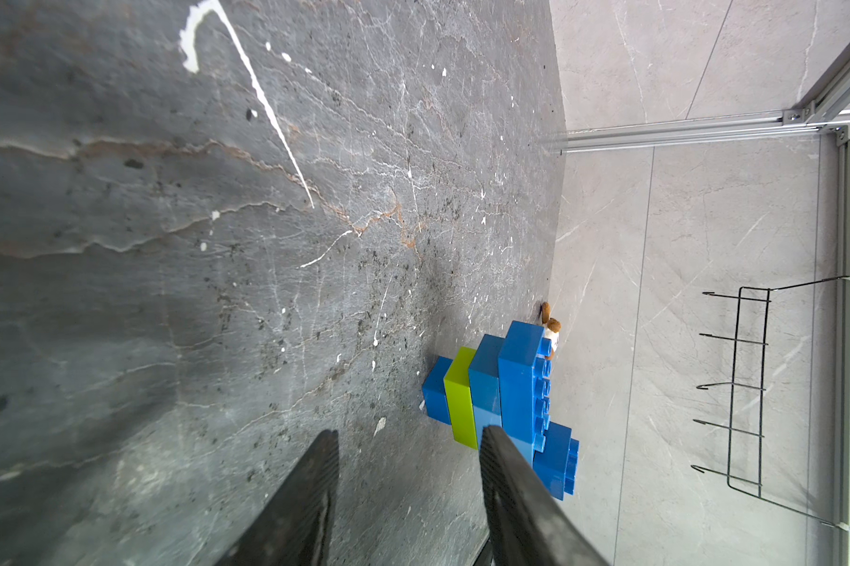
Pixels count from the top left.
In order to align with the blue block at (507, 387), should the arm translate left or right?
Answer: Right
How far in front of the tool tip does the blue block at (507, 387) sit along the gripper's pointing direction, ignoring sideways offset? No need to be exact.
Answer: About 3 in
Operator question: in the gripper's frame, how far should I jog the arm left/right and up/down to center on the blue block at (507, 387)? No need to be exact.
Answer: 2 in to the right, then 2 in down
